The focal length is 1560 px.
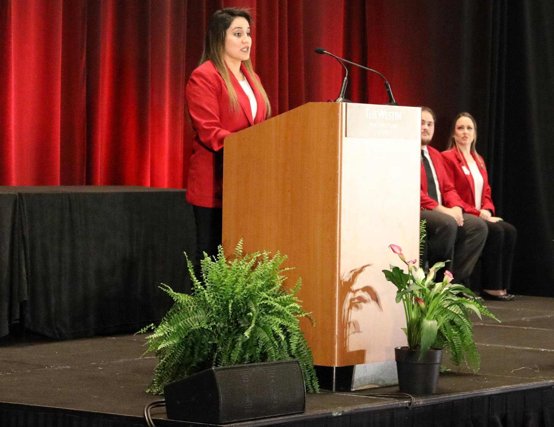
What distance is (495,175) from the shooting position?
12.0 m

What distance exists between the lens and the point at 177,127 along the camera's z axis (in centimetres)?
998

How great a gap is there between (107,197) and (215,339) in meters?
2.81

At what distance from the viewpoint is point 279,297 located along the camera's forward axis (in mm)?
4500

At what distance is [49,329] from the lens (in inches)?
272

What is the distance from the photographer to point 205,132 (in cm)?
578

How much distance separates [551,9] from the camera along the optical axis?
11612 mm

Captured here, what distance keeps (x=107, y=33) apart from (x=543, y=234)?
402cm

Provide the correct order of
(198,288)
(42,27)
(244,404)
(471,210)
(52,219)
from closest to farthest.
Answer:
(244,404) → (198,288) → (52,219) → (42,27) → (471,210)

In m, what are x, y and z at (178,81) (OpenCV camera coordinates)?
(-0.63, -0.84, 9.91)

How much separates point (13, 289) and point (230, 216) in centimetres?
173

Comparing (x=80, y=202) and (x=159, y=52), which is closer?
(x=80, y=202)

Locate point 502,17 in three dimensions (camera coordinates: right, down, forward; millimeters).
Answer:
(1726, -1498, 11916)

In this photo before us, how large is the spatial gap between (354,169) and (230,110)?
1.48 meters

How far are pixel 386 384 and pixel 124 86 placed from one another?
498cm

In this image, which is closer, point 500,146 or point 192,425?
point 192,425

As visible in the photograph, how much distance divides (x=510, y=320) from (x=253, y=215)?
12.5ft

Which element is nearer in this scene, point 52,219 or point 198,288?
point 198,288

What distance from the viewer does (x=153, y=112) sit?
32.0 ft

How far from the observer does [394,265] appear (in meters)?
4.79

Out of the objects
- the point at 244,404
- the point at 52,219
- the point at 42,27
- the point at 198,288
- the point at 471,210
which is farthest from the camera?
the point at 471,210

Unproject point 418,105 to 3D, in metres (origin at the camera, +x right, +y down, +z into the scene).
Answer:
(1.12, -0.86, 12.31)

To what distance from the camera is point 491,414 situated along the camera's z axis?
189 inches
